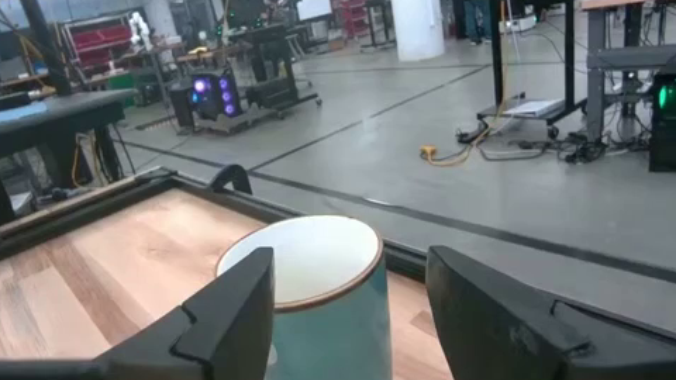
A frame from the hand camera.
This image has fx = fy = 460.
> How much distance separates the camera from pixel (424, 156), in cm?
310.2 centimetres.
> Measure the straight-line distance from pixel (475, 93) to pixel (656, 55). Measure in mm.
2057 millimetres.
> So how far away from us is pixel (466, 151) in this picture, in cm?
304.9 centimetres.
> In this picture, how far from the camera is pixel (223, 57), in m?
4.793 metres.
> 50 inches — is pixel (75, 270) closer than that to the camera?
Yes.
